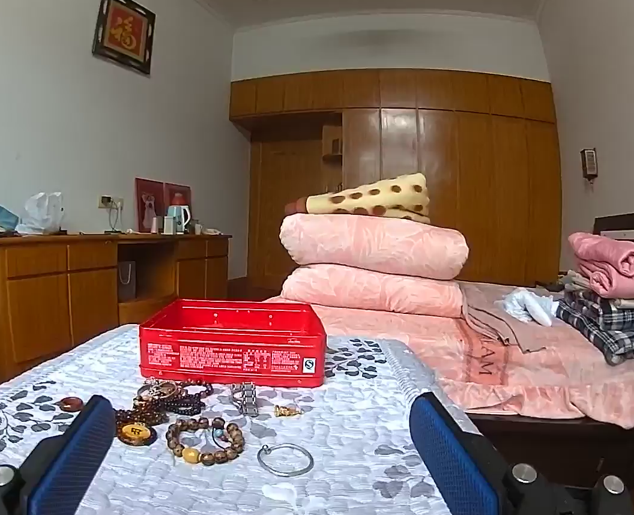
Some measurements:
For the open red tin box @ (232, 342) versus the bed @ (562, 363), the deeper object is the bed.
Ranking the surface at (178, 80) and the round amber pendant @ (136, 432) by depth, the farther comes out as the surface at (178, 80).
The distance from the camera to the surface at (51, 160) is 1.85 metres.
